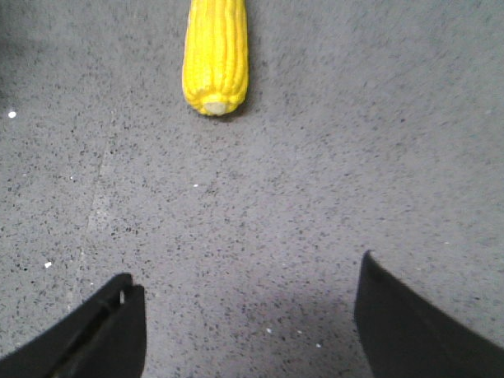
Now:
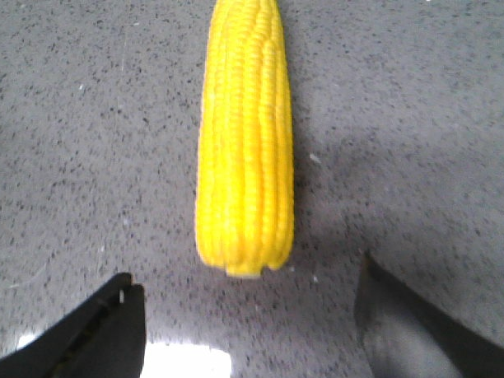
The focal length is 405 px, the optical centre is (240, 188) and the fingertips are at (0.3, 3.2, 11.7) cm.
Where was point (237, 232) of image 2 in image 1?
[210, 74]
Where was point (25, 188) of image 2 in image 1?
[62, 77]
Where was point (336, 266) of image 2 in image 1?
[279, 121]
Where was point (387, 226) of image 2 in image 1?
[313, 100]
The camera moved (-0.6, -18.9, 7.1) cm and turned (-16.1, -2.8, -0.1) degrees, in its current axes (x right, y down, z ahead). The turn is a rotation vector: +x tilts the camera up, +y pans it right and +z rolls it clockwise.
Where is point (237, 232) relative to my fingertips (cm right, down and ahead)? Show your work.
In image 1: (210, 74)
Lens distortion: small
With the camera's turn undone = (210, 74) rotated by (16.1, 2.8, 0.1) degrees = (228, -63)
Shift in y = -63 − 232 = -295 px
Pixels from centre = -63 − 188 = -251 px
Depth = (focal length × move down − pixels from centre × move ahead) ÷ shift = (405 × (-18.9) − (-251) × 7.1) ÷ (-295) = (-7654.5 − (-1782.1)) ÷ (-295) = -5872.4 ÷ (-295) = 19.9 cm
Right of the camera = (x − centre x) × depth ÷ focal length = (237 − 240) × 19.9 ÷ 405 = -0.1 cm
Down from the camera = (y − centre y) × depth ÷ focal length = (232 − 188) × 19.9 ÷ 405 = 2.2 cm
From the fingertips = (right, down, depth) − fingertips = (-0.1, 2.2, 19.9) − (0.3, 3.2, 11.7) = (-0.4, -1.0, 8.2) cm
Is that point where the fingertips would close? no
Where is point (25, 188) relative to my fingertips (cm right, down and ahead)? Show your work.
In image 1: (62, 77)
Lens distortion: small
With the camera's turn undone = (62, 77) rotated by (16.1, 2.8, 0.1) degrees = (65, -56)
Shift in y = -56 − 188 = -244 px
Pixels from centre = -56 − 188 = -244 px
Depth = (focal length × move down − pixels from centre × move ahead) ÷ shift = (405 × (-18.9) − (-244) × 7.1) ÷ (-244) = (-7654.5 − (-1732.4)) ÷ (-244) = -5922.1 ÷ (-244) = 24.3 cm
Right of the camera = (x − centre x) × depth ÷ focal length = (25 − 240) × 24.3 ÷ 405 = -12.9 cm
Down from the camera = (y − centre y) × depth ÷ focal length = (188 − 188) × 24.3 ÷ 405 = 0.0 cm
From the fingertips = (right, down, depth) − fingertips = (-12.9, 0.0, 24.3) − (0.3, 3.2, 11.7) = (-13.2, -3.2, 12.6) cm
Is that point where the fingertips would close? no
